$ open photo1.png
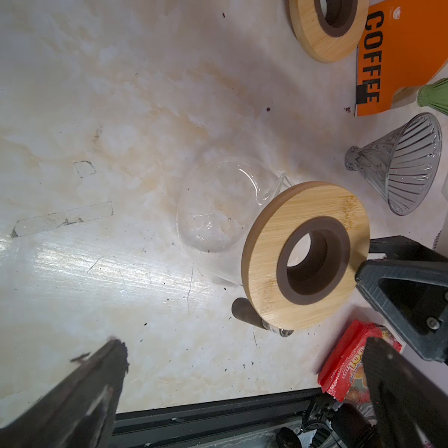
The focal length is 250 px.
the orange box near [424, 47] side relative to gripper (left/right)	Right
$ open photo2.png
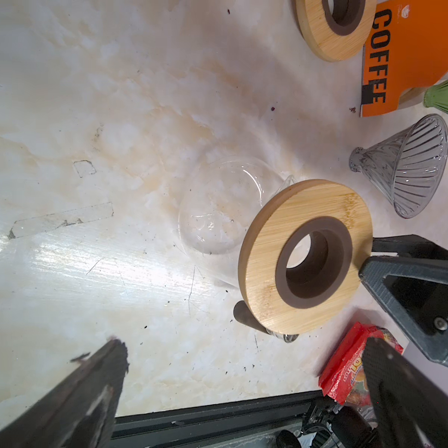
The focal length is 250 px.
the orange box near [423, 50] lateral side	Right
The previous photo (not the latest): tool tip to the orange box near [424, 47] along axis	23 cm
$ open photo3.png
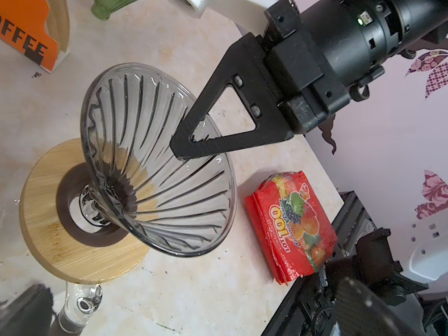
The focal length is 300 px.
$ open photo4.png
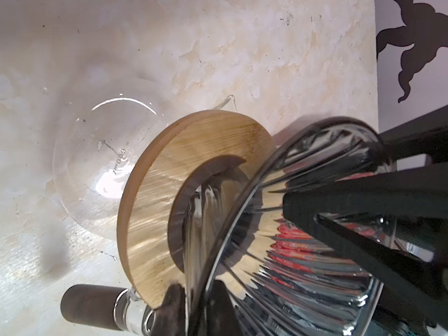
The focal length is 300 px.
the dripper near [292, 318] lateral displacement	Right: 5 cm
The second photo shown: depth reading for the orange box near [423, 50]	25 cm
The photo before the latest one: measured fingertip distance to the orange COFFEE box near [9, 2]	36 cm
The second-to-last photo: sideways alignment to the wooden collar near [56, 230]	Left: 9 cm
